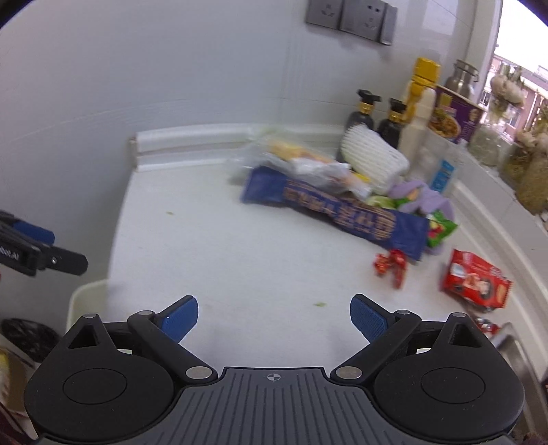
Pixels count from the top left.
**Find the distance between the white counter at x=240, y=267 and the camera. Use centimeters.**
Around 27.2 centimeters

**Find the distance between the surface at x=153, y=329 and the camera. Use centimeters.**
Around 7.3 centimeters

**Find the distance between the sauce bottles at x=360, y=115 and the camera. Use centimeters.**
Around 39.9 centimeters

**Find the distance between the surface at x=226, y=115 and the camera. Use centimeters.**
Around 38.9 centimeters

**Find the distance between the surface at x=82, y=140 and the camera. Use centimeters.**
Around 32.5 centimeters

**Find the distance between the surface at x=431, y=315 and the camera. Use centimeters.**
Around 25.1 centimeters

